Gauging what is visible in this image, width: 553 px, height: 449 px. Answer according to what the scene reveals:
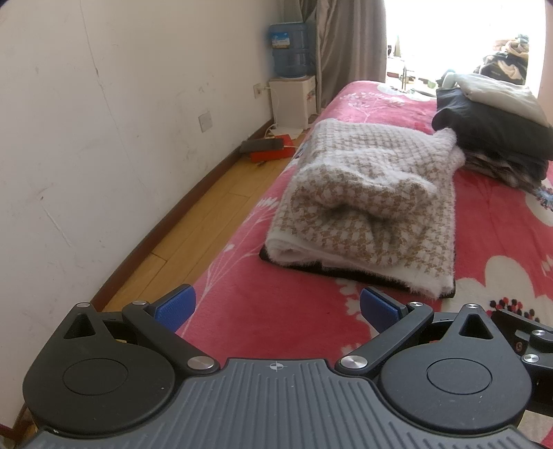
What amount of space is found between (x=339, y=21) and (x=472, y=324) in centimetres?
173.7

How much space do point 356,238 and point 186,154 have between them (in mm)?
997

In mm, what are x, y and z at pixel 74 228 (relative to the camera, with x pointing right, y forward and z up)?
(-653, 642, -1)

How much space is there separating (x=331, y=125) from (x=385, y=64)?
1.37m

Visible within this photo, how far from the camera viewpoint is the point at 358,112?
58.7 centimetres

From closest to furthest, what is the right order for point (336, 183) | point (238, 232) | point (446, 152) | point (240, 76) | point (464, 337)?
point (464, 337), point (336, 183), point (446, 152), point (238, 232), point (240, 76)

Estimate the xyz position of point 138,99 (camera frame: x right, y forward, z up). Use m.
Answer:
(-0.485, 0.727, 0.447)

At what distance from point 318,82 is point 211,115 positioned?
80.8 cm

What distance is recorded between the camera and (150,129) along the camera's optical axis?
2.706 ft

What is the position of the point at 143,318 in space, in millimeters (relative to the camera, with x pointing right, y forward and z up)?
(-48, 80, -33)

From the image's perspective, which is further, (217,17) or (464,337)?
(217,17)

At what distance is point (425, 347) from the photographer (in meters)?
0.06

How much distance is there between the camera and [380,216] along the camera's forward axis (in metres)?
0.22

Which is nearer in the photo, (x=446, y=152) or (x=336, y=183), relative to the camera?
(x=336, y=183)

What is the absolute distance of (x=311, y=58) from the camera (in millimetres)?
1350

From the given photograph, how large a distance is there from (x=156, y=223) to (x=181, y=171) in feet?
0.82

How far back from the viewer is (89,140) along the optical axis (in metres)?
0.61

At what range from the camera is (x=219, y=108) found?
1132 millimetres

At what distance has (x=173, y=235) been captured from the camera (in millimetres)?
1035

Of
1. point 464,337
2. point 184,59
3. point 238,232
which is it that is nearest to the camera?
point 464,337

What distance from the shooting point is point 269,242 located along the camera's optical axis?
270 millimetres

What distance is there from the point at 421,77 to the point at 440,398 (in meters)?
2.89
